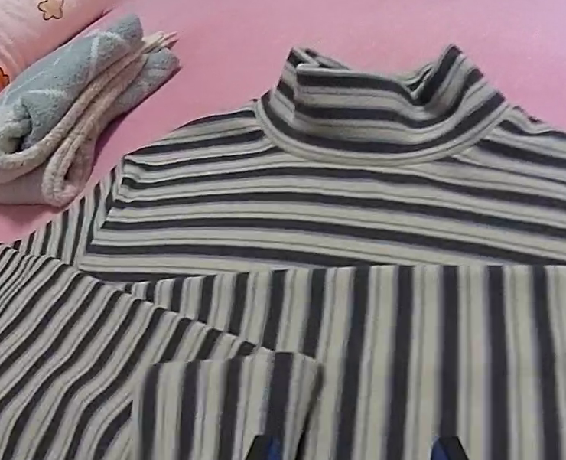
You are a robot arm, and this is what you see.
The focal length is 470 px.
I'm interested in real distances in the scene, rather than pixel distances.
Straight-line distance, the point at column 502, row 70 to the point at column 57, row 366: 34.4 centimeters.
Seen from the camera, of the point at column 108, row 102 and the point at column 436, row 125 the further one is the point at column 108, row 102.
The camera is separated from the point at column 502, row 70 by 29.8 centimeters.
The distance from the point at column 108, row 102 to the point at column 377, row 166 is 28.7 centimeters.
The distance between the lens and the point at column 425, row 454 is 14.0 centimeters.
The point at column 57, row 366 appears at a camera distance of 23.3 centimeters.
